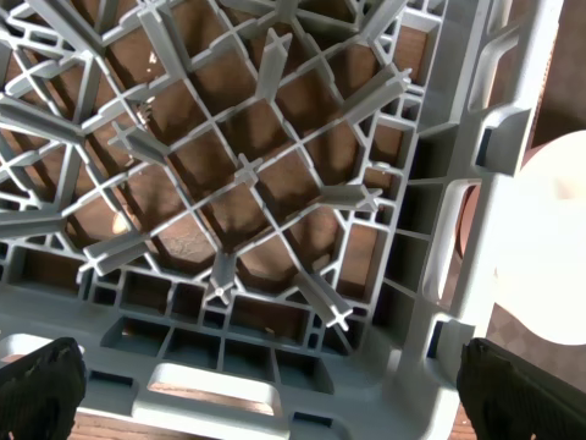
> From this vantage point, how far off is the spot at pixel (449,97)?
9.0 inches
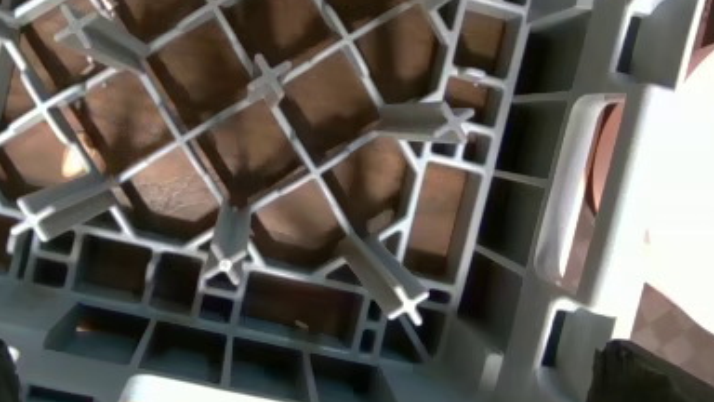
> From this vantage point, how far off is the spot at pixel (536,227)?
8.5 inches
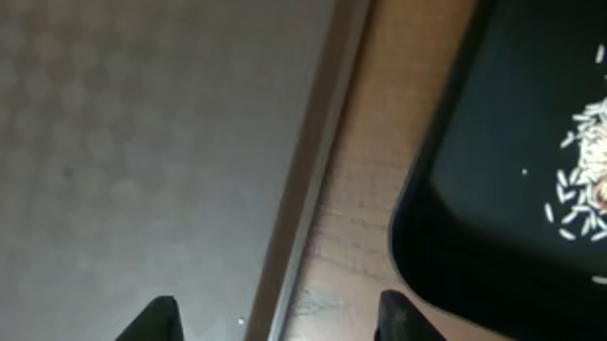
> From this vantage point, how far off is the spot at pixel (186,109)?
10.4 inches
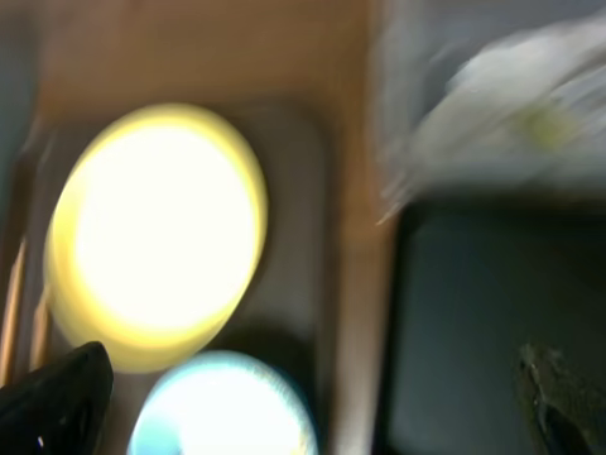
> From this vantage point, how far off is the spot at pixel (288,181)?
12.0 inches
